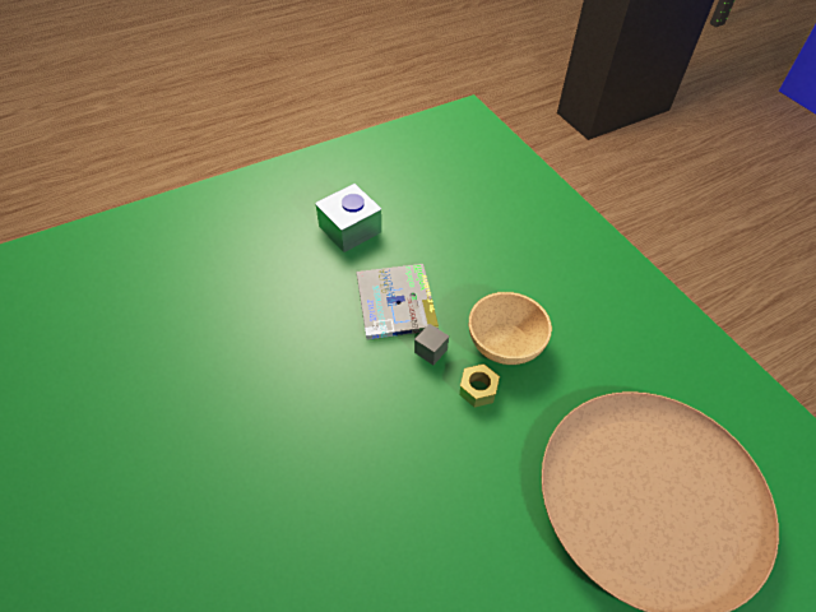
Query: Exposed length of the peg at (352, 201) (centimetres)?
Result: 0.7
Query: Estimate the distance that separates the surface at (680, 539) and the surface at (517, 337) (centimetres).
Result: 26.7
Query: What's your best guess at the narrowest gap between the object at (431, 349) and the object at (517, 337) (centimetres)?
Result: 2.4
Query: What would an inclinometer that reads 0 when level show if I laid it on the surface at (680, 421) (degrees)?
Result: 25
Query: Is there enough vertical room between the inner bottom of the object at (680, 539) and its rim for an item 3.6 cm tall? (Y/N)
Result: N
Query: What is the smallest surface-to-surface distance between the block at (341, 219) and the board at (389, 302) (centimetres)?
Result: 4.5
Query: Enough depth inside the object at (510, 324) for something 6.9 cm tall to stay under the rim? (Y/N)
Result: N
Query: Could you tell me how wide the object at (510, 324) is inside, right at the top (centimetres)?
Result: 8.8
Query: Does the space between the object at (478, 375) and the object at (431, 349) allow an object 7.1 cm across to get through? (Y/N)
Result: N
